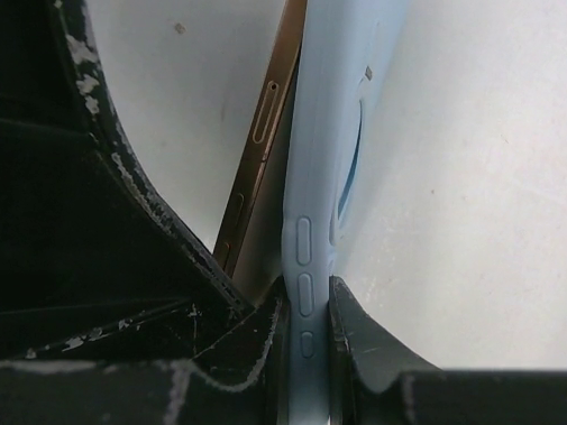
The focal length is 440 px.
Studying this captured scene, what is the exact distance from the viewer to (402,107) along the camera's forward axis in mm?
177

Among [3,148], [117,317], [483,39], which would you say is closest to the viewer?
[3,148]

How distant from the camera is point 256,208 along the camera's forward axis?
112mm

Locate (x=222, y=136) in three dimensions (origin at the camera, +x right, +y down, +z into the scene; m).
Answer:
(-0.024, -0.030, 0.180)

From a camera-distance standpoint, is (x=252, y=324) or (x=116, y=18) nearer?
(x=252, y=324)

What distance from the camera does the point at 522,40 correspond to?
173 millimetres

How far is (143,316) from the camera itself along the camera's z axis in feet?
0.301

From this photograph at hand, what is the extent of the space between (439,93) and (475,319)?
3.92 inches

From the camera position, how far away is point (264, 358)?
0.078 metres

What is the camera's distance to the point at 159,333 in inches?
3.73

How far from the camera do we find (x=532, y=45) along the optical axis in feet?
0.567

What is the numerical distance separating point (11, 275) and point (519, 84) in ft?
0.604

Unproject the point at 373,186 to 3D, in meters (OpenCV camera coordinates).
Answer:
(0.037, -0.011, 0.182)

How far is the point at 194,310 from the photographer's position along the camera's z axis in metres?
0.100

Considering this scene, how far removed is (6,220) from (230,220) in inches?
2.08

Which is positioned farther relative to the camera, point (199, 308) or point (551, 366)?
point (551, 366)

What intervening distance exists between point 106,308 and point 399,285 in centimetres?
13.3

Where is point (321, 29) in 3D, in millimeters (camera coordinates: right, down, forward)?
(8, -39, 96)

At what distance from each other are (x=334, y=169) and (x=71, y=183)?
0.054 m

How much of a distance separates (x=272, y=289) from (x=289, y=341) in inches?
0.90

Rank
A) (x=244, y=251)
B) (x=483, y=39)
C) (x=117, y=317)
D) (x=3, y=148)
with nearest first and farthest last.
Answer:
1. (x=3, y=148)
2. (x=117, y=317)
3. (x=244, y=251)
4. (x=483, y=39)

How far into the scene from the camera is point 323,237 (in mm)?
102

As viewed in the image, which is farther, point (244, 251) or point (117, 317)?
point (244, 251)
